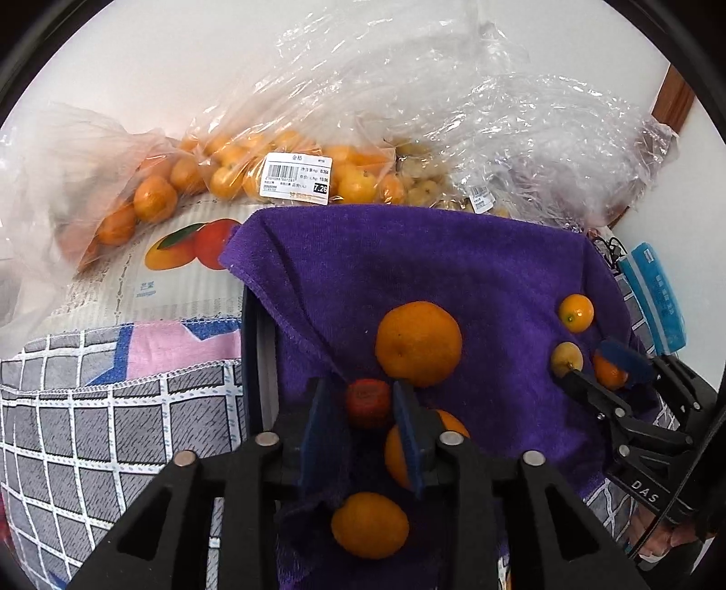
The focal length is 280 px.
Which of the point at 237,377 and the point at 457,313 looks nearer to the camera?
the point at 237,377

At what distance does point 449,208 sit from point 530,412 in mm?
165

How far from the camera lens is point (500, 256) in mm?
205

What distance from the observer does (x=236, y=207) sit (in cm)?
20.1

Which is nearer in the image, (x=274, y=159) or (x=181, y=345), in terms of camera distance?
(x=181, y=345)

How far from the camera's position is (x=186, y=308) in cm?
15.0

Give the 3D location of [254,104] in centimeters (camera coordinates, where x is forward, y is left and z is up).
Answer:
(15.7, 7.9, 16.1)

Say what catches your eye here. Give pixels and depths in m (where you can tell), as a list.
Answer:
- mango-printed box [172,268]: 0.161 m
- large orange [418,343]: 0.123 m
- checked cloth [91,430]
- small red fruit [369,403]: 0.122 m
- purple towel [453,258]: 0.193 m

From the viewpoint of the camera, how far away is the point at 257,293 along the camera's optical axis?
12.6 cm

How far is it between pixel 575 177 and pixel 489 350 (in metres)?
0.190

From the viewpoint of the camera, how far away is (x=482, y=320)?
0.179 meters

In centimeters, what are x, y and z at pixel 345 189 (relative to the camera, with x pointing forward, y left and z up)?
(18.7, 0.9, 9.0)

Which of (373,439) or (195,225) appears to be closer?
(373,439)

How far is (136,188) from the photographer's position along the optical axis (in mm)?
154

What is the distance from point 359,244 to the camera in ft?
0.552

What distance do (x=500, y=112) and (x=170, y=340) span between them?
298 millimetres

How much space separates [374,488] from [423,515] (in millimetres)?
31

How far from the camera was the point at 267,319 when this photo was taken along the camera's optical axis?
5.33 inches
